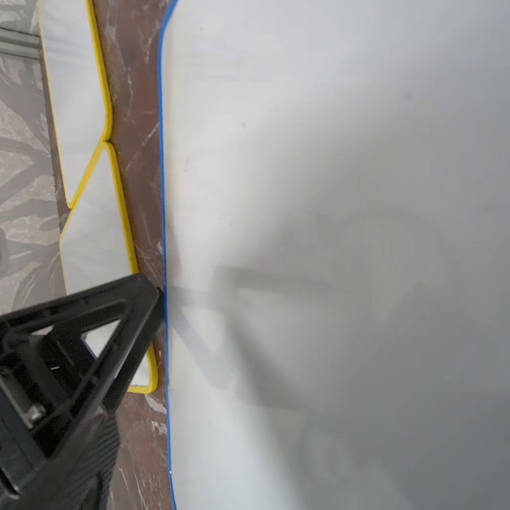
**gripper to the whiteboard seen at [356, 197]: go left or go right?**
Right

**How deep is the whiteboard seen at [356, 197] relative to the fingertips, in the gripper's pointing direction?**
0.041 meters

